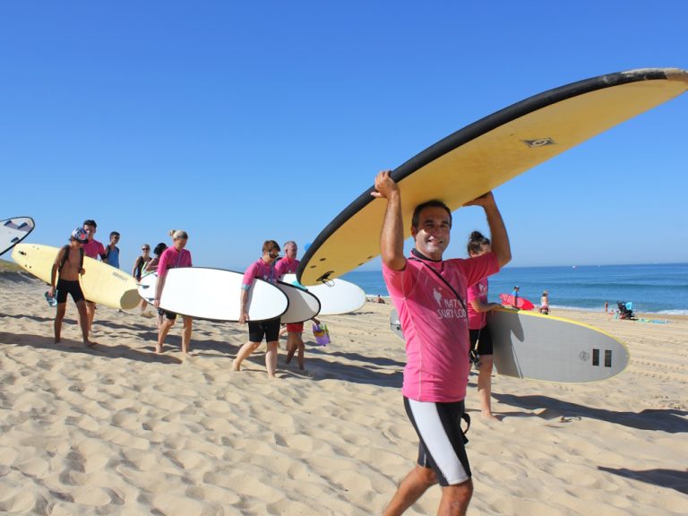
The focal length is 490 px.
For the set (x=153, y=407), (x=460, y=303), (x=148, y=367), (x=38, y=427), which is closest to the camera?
(x=460, y=303)

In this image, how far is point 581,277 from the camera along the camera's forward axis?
75.9m

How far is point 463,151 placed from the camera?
6.82ft

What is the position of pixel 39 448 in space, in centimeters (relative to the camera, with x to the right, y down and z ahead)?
(-193, 121, 310)

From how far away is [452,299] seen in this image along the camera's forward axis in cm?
203

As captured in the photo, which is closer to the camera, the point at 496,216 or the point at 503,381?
the point at 496,216

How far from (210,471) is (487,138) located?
2.45 metres

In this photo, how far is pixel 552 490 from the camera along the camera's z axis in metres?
2.92

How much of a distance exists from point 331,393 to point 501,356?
181cm

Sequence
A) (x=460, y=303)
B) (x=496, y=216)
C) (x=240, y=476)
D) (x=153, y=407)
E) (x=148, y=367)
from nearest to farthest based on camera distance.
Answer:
(x=460, y=303) < (x=496, y=216) < (x=240, y=476) < (x=153, y=407) < (x=148, y=367)

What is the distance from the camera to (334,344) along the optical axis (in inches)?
347

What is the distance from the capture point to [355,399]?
4789mm

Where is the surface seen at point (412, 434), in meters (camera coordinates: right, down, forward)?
(0.54, 1.39, 3.82)

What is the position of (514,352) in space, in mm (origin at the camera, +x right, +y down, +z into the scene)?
(1768, 979, 5051)

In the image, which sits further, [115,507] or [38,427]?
[38,427]

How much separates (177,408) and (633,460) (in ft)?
11.7

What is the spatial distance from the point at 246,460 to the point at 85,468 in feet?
3.10

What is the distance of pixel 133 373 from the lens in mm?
5180

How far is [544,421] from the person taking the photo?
4352 mm

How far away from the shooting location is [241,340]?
8.12 metres

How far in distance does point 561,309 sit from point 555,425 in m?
25.4

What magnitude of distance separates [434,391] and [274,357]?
3.86 m
